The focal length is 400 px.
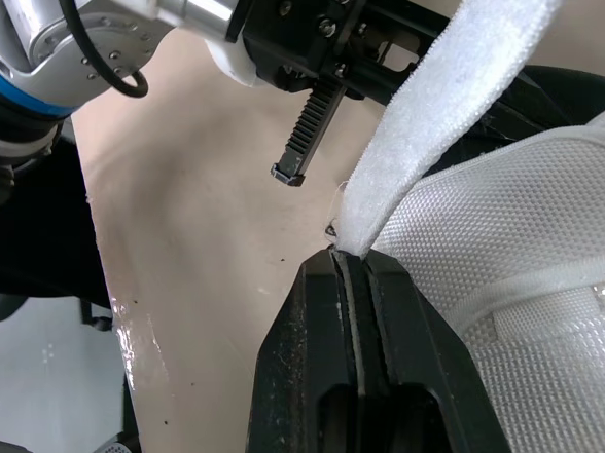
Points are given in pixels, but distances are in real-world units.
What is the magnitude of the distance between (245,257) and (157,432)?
9.3 centimetres

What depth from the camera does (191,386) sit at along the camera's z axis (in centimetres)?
18.9

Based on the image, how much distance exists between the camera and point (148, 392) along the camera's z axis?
0.20 m

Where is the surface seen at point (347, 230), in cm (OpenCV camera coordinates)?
(1.0, 0.1, 9.1)

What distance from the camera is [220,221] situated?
21.3 centimetres

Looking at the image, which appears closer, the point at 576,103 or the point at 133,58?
the point at 576,103

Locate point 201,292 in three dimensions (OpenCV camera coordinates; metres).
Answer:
(-0.051, 0.033, 0.204)

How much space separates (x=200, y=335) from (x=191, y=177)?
0.302 feet

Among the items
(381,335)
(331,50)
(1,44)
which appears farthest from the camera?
(1,44)

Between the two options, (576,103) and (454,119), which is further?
(576,103)

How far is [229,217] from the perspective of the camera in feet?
0.69

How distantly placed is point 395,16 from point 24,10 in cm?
14.7

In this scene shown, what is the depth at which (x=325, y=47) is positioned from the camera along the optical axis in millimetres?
116

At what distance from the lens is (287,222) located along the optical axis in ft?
0.63

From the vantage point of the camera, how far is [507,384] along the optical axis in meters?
0.08

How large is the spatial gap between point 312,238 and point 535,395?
0.11 meters

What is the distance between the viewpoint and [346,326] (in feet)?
0.21

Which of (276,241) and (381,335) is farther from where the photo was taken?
(276,241)

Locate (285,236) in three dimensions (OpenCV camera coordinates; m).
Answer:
(-0.008, 0.005, 0.190)

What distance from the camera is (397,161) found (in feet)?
0.26

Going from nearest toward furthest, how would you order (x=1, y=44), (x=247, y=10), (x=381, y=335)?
(x=381, y=335)
(x=247, y=10)
(x=1, y=44)

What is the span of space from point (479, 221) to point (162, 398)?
0.562 feet

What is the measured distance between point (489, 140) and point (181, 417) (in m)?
0.17
